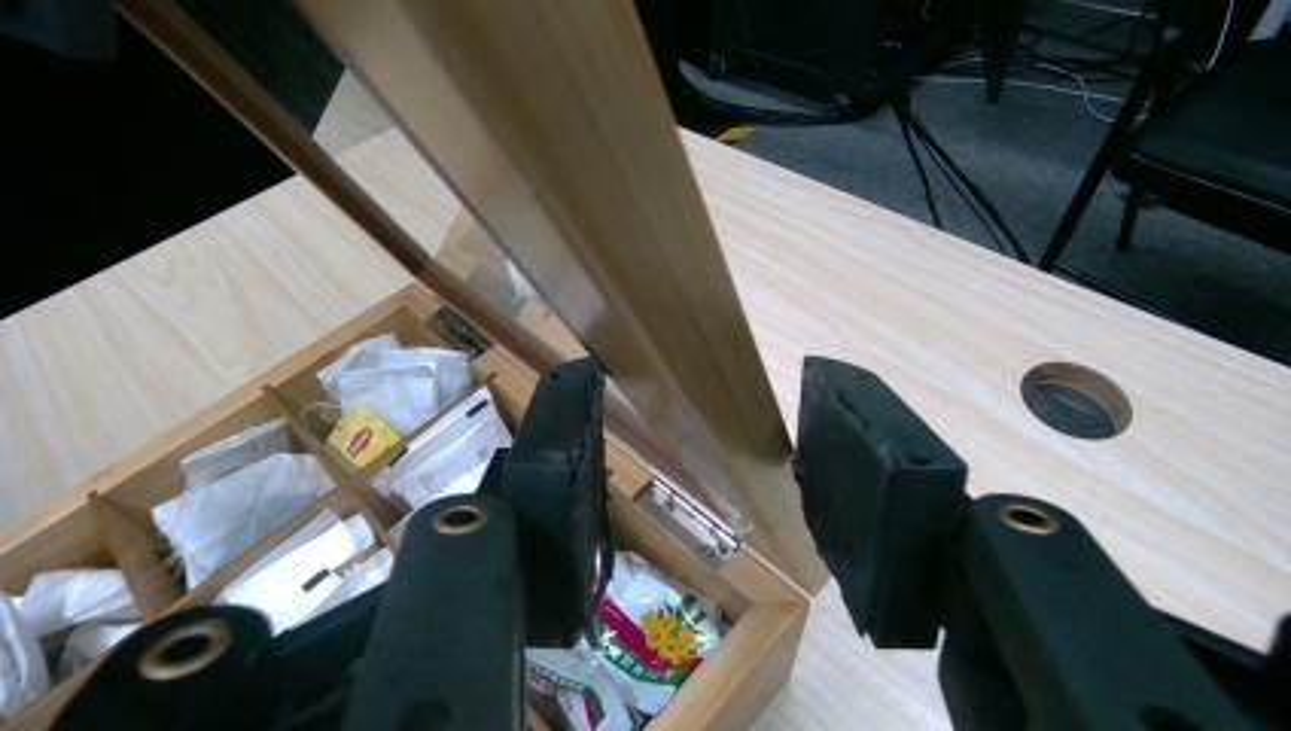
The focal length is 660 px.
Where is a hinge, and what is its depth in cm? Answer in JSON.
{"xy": [671, 507], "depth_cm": 22.6}
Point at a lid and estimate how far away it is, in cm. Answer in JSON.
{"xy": [519, 86], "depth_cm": 4.8}
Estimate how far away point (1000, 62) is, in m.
1.52
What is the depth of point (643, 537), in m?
0.23
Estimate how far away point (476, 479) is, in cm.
26.1
